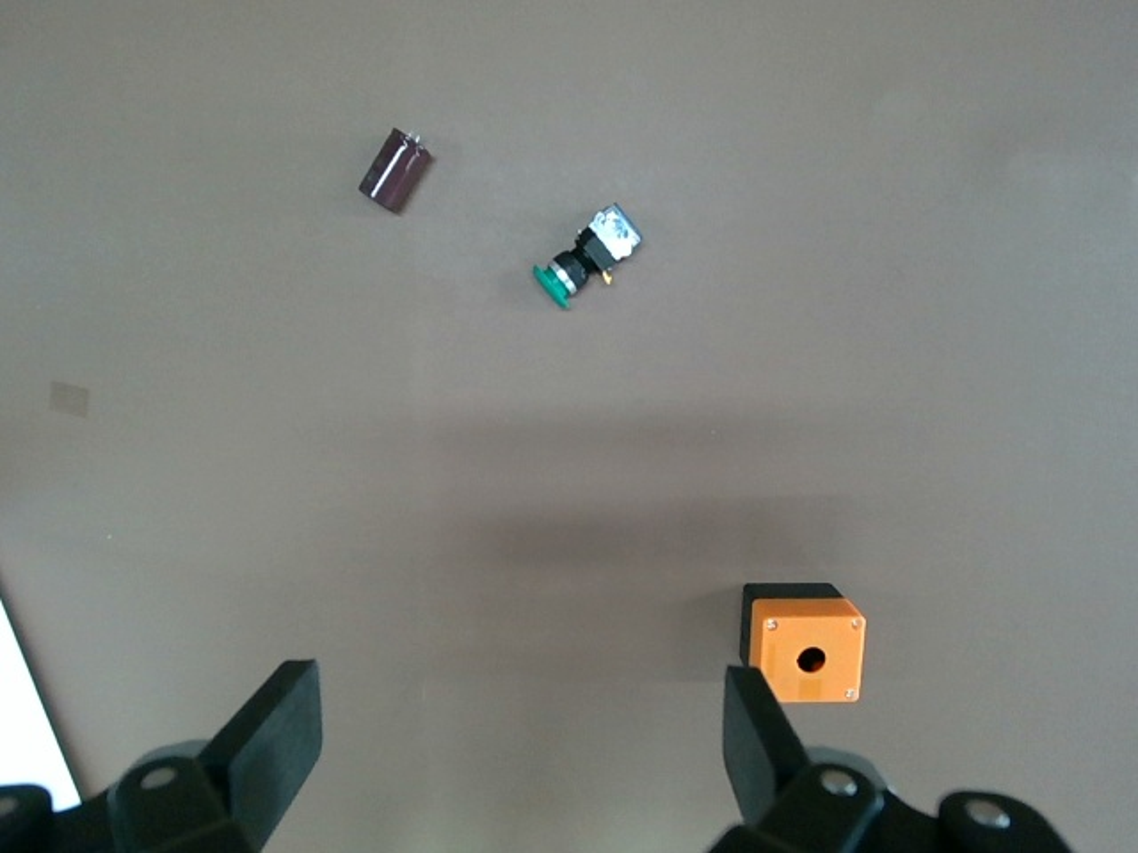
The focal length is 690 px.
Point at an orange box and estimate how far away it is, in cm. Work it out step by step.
Pixel: (804, 631)
Edges: (802, 583), (802, 701)
Size in pixels = 701 - 583 = 118 px
Real size ≈ 9.1 cm
Depth = focal length * real size / size in pixels = 690 * 9.1 / 118 = 53.2 cm
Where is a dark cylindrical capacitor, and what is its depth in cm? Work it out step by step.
Pixel: (400, 164)
Edges: (377, 203), (417, 136)
Size in pixels = sqrt((417 - 377)^2 + (203 - 136)^2) = 78 px
Real size ≈ 5.5 cm
Depth = focal length * real size / size in pixels = 690 * 5.5 / 78 = 48.7 cm
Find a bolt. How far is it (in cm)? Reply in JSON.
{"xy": [985, 813], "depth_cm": 9.5}
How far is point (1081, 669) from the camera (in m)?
0.587
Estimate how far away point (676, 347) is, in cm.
53.5
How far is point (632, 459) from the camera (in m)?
0.552
